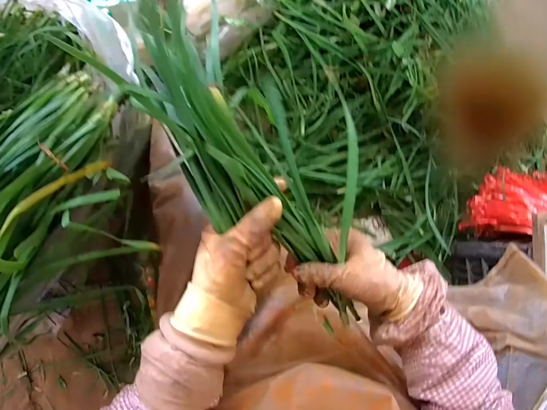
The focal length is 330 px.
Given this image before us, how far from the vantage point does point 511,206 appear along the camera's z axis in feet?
1.677

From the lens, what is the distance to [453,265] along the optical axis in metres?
0.658

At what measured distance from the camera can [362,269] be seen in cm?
30.3

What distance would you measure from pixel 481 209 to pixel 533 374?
36.7 cm

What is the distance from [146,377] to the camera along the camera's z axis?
25.7 centimetres

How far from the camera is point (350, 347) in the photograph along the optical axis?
1.252ft

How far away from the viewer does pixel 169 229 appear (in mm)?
365

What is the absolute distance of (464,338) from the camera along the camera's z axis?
27.8 cm

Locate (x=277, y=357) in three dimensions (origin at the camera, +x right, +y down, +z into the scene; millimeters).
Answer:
(7, 178, 354)

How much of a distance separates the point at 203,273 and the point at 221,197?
2.60 inches

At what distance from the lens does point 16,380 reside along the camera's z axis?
52.5 centimetres

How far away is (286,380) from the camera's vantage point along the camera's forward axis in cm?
28.9

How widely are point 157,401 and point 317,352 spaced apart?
0.202 meters

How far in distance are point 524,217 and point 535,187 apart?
15.8cm

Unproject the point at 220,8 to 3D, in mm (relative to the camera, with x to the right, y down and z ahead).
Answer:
(-98, -410, 579)

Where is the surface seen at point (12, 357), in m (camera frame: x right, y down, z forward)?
(-0.633, 0.356, 0.540)
